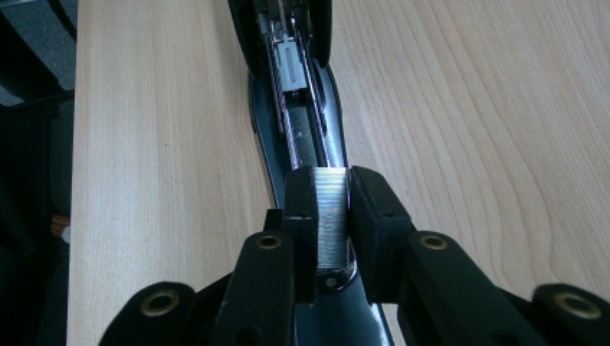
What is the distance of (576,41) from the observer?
201mm

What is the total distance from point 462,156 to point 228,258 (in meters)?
0.14

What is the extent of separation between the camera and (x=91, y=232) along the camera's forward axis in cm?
17.4

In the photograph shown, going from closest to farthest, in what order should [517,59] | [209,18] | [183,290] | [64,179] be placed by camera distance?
[183,290] < [517,59] < [209,18] < [64,179]

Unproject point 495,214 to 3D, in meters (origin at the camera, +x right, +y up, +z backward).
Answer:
(0.104, -0.022, -0.169)

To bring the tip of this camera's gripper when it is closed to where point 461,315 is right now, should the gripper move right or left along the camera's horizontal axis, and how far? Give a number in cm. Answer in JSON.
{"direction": "right", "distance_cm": 1.7}

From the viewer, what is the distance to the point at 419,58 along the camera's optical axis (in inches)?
7.95

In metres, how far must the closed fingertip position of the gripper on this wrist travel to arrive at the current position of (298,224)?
0.04

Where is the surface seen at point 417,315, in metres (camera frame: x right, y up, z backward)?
(0.025, -0.031, -0.067)

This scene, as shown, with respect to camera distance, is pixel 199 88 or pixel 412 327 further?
pixel 199 88

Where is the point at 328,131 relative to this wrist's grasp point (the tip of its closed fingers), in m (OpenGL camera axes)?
(0.004, 0.030, -0.054)

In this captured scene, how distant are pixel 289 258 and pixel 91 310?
153 mm

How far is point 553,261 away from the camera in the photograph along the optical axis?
0.524 ft

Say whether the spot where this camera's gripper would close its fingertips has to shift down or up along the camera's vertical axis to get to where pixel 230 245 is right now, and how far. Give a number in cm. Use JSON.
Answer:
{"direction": "down", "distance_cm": 3.1}

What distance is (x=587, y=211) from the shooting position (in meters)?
0.17

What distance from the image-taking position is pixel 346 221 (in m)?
0.11

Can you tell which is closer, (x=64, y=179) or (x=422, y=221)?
(x=422, y=221)

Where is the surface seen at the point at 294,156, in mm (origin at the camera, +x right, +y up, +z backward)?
(-5, 8, -151)

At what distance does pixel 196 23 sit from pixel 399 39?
140 millimetres

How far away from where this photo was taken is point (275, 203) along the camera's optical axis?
16.3 centimetres

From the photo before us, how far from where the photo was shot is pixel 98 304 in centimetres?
16.2

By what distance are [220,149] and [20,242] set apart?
172 millimetres

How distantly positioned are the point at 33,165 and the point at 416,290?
1.047ft

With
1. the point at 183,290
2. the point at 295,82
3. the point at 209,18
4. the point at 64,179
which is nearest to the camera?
the point at 183,290

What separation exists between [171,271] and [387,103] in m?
0.16

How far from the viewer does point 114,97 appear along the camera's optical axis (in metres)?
0.20

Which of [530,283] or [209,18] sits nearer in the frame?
[530,283]
